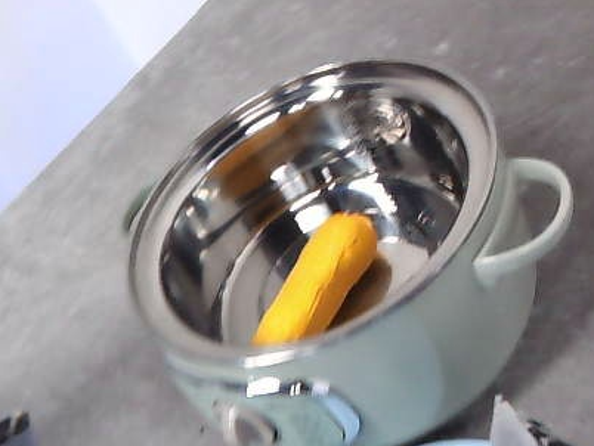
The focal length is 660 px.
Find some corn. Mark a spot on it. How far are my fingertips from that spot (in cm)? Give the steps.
Where the fingertips would meet: pixel (269, 430), depth ~ 13.4 cm
Corn: pixel (339, 253), depth ~ 43.0 cm
Ahead = object depth - fingertip depth = 43.0 - 13.4 = 29.6 cm
Right of the fingertips ~ 4.4 cm
Down from the fingertips ~ -5.7 cm
Straight-line distance = sqrt(ahead**2 + right**2 + down**2) = sqrt(29.6**2 + 4.4**2 + (-5.7)**2) = 30.5 cm
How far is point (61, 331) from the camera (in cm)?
64.2
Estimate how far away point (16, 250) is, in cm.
76.2
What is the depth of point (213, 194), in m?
0.476
